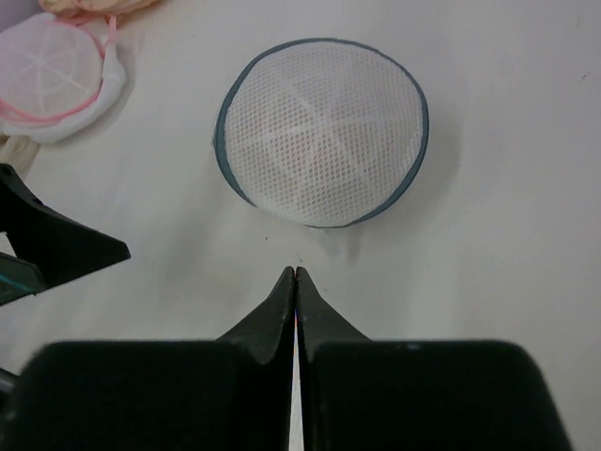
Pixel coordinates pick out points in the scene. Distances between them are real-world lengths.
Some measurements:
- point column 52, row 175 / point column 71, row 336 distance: 10 inches
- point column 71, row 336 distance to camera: 16 inches
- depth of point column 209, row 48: 20 inches
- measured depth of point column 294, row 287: 5 inches
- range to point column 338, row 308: 13 inches
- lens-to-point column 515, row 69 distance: 14 inches
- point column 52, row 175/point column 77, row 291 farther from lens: Point column 52, row 175
